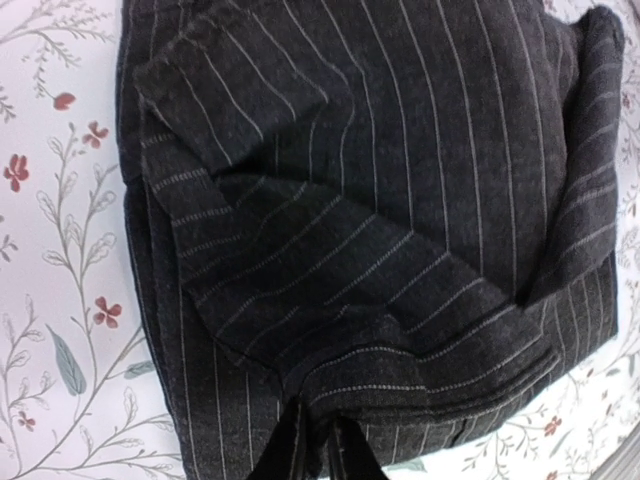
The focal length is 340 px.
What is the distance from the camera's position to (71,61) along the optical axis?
116 mm

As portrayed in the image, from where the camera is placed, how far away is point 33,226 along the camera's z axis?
115 millimetres

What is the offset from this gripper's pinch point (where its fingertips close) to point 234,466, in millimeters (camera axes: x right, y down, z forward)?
(-34, 43, 21)

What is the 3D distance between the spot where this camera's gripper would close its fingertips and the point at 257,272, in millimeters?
45

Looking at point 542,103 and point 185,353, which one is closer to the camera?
point 542,103

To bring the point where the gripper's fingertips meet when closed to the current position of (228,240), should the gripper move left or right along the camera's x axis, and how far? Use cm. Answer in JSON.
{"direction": "left", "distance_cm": 2.6}

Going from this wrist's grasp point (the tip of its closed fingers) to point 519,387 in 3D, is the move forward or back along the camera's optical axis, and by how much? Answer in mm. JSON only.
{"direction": "back", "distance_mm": 19}

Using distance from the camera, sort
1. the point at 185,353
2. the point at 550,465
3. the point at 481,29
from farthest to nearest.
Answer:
the point at 550,465, the point at 185,353, the point at 481,29

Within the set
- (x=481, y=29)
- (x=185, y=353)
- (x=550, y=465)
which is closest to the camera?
(x=481, y=29)

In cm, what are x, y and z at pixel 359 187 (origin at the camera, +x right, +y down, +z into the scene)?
(1.5, -1.7, 11.7)

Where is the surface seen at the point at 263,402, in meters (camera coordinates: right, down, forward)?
(-0.020, 0.062, 0.115)

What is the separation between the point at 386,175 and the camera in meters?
0.115

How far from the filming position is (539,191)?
0.309 feet

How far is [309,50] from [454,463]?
216mm

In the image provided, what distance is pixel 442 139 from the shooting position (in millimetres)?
105

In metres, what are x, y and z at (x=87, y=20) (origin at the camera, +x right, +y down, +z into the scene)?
(-0.111, -0.104, 0.116)

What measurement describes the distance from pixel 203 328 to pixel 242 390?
28mm

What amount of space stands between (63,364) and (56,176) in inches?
3.31

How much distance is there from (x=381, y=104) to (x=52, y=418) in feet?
0.665

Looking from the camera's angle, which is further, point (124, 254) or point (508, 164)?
point (124, 254)

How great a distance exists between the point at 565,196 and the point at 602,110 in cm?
4.0

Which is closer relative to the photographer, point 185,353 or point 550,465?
point 185,353

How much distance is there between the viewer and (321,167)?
0.116 meters

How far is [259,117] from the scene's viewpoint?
3.57 inches

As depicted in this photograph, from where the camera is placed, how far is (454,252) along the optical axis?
107mm

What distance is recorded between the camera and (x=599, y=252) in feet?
0.266

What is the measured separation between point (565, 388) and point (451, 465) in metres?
0.098
